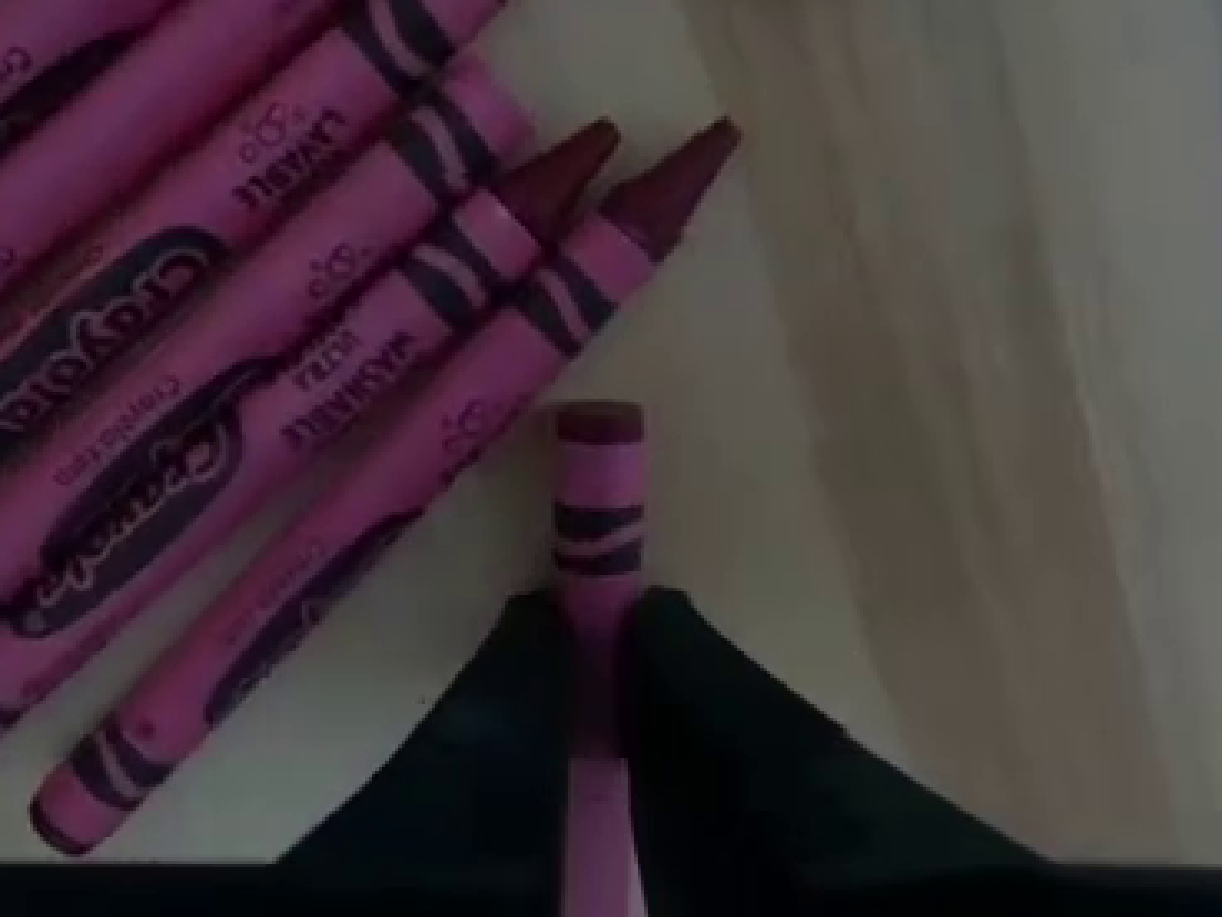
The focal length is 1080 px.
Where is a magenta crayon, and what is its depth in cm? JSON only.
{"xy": [320, 556], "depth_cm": 9.6}
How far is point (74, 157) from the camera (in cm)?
9.0
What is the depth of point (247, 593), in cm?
9.7
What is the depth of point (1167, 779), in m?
0.12
